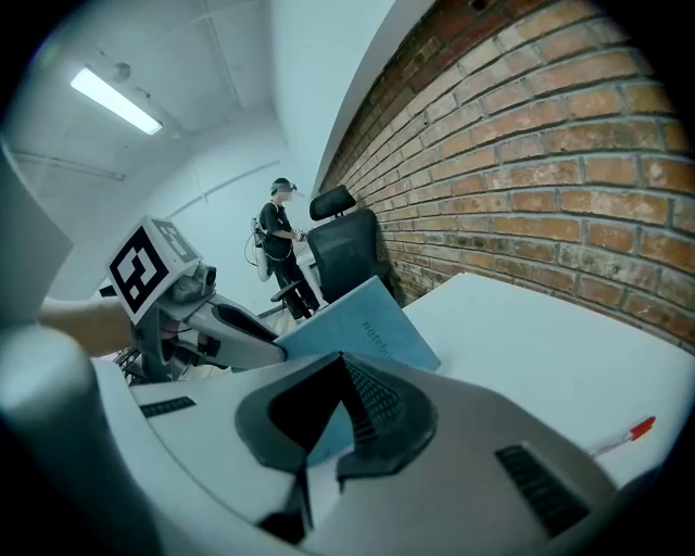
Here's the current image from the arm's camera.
**Question:** How far does the point at <332, 320> lie from the point of view of this shot? Round it. Say it as you would aloud.
**Answer:** Eighteen centimetres

**Question:** Tell me which of the point at <266, 162> and the point at <425, 128> is more distant from the lens.
**Answer:** The point at <266, 162>

**Question:** Estimate how far from the lens the point at <417, 250> is. Round it. Say it as you would aloud.
**Answer:** Seventy-four centimetres

**Question:** What's the depth to the point at <338, 338>? Round it. Say it as you would aloud.
**Answer:** Seventeen centimetres

**Question:** Compute the depth of the point at <206, 326> in camera coordinates. Round it. Say it as you would aloud.
**Answer:** Twelve centimetres

**Question:** The point at <386, 196> is how far from the camera? Round it. Say it as you would aloud.
**Answer:** Seventy-nine centimetres

